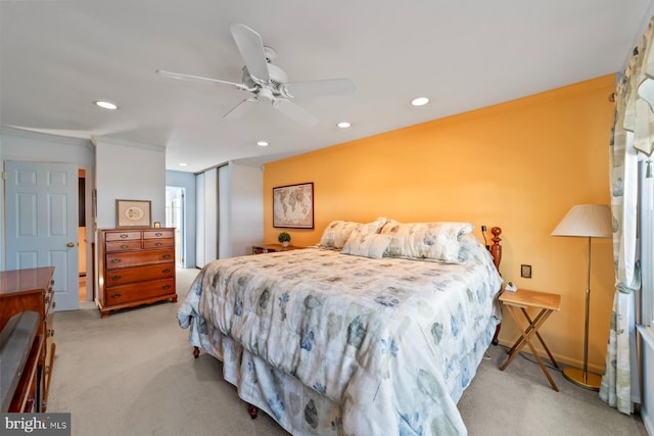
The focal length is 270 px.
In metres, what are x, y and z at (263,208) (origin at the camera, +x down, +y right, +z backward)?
(-0.18, -1.27, -5.34)

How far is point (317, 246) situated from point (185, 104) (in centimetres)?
213

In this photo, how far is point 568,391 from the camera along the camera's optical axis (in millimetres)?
1930

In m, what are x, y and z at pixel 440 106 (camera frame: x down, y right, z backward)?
(-1.08, 1.10, -2.61)

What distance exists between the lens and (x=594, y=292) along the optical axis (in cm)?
215

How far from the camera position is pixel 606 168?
6.88 feet

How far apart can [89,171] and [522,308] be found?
5.50 m

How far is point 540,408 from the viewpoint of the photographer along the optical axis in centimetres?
177

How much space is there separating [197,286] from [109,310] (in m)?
2.06

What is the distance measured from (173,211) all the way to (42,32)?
19.5ft

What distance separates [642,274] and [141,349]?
394 centimetres

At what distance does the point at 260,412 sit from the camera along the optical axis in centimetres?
176

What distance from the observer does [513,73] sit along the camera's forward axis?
2025mm

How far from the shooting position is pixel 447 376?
1.40m

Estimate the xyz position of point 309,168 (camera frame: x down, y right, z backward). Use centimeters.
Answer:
(-81, -29, -443)

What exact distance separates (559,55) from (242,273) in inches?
105

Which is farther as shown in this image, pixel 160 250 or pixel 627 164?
pixel 160 250

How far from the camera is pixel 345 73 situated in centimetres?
201

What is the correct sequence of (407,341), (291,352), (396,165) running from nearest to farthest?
(407,341), (291,352), (396,165)

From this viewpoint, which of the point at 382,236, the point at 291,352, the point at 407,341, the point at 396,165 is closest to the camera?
the point at 407,341

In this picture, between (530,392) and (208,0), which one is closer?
(208,0)

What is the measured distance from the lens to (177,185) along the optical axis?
6.26 m

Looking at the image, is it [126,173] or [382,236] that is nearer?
[382,236]
